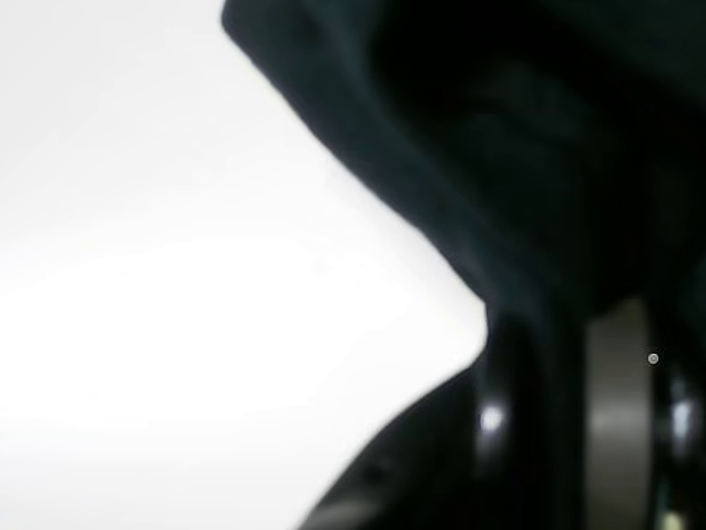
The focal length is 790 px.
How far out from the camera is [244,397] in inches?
6.27

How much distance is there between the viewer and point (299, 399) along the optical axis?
6.04 inches

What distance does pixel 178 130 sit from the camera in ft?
0.54

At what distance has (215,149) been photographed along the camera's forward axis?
159mm

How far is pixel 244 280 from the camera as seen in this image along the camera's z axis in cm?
15.8

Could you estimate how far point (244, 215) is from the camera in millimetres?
157

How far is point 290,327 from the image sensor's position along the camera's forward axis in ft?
0.50
